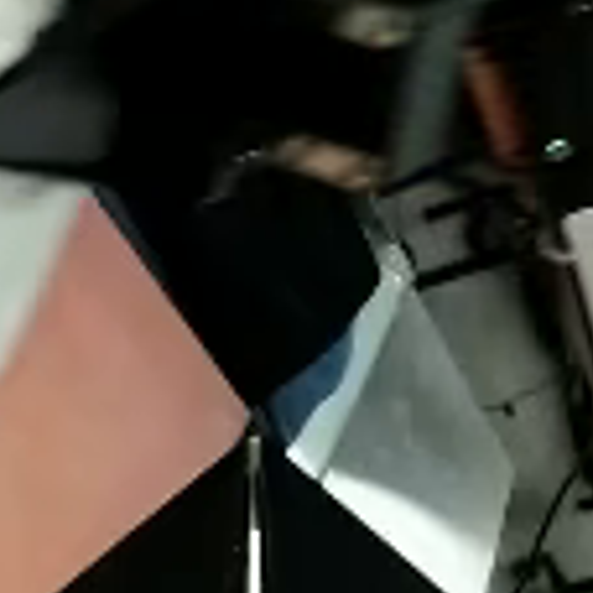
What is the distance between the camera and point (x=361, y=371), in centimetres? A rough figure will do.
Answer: 105 centimetres
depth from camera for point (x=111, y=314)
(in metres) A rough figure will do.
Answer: 0.78 metres
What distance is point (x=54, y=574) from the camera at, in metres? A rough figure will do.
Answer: 0.68 metres
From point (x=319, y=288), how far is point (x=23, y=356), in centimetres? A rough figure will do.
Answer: 25 centimetres
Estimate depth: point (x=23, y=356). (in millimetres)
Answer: 701 millimetres
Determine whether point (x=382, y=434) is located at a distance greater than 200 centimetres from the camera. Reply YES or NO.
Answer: NO
